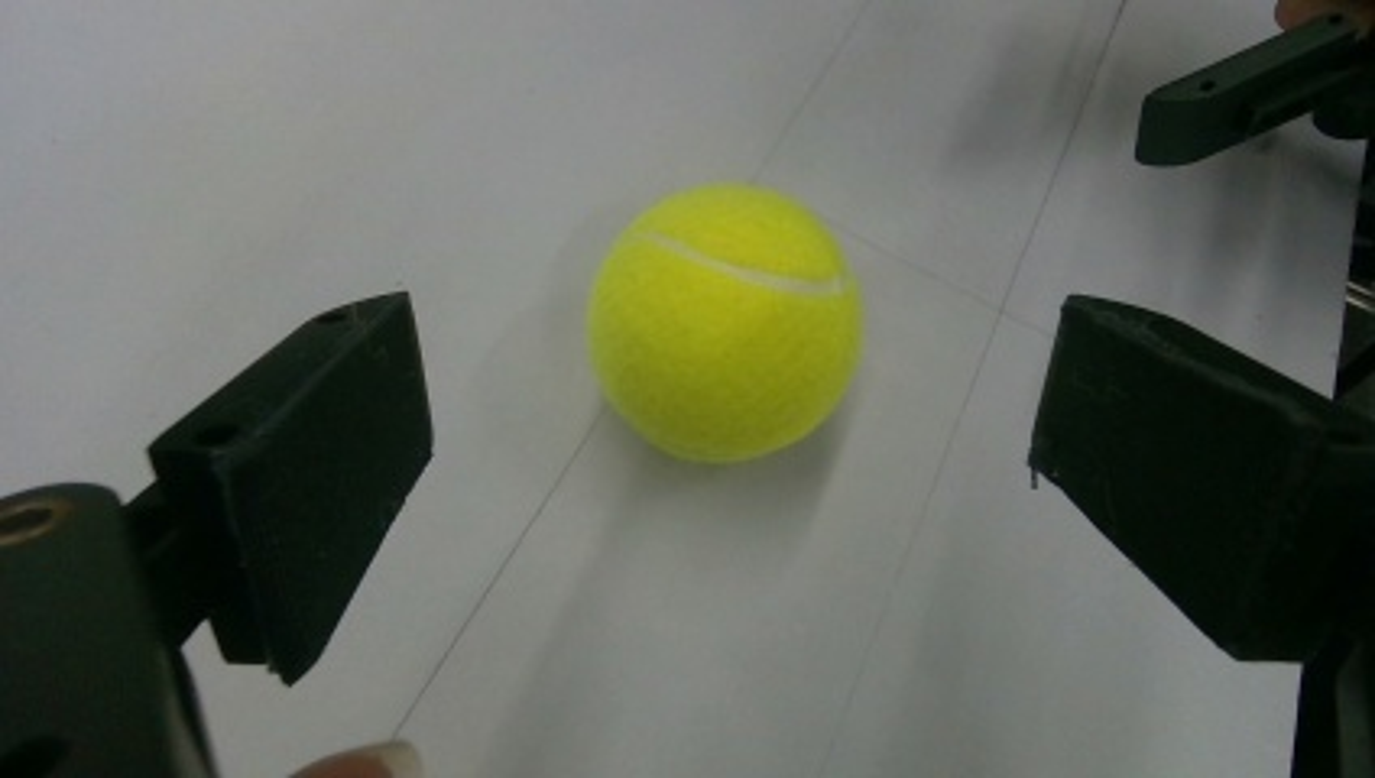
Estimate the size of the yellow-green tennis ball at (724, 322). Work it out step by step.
Actual span ≈ 6.2 cm
Edge pixels: (724, 186), (724, 461)
Span in pixels = 461 − 186 = 275 px
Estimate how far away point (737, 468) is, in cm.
19.6
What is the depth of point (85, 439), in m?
0.176
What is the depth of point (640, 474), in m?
0.191
